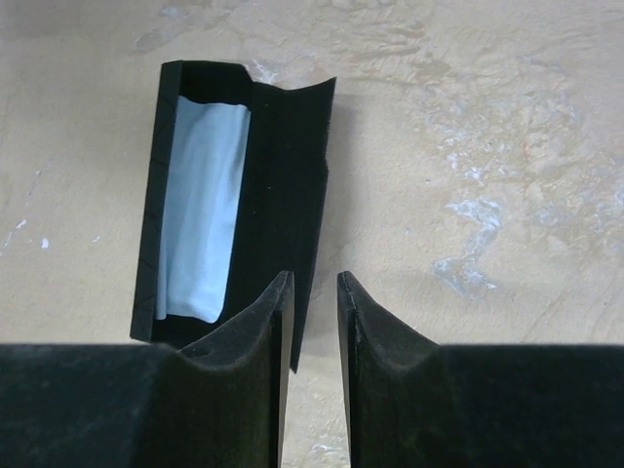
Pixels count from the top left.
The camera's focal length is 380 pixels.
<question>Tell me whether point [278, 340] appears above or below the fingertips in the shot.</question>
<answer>below</answer>
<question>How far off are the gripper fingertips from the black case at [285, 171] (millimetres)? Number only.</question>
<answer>98</answer>
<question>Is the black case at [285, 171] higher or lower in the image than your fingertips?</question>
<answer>higher</answer>
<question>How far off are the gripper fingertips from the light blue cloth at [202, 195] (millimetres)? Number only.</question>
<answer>121</answer>
